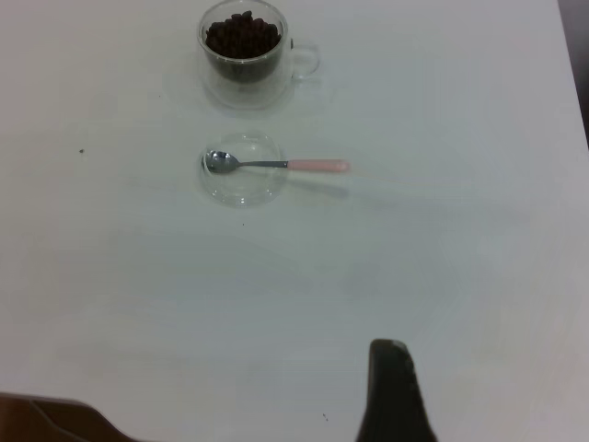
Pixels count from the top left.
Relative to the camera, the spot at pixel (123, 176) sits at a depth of 55.5 centimetres.
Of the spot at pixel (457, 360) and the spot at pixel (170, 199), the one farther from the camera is the spot at pixel (170, 199).
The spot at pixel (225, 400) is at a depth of 45.1 centimetres.
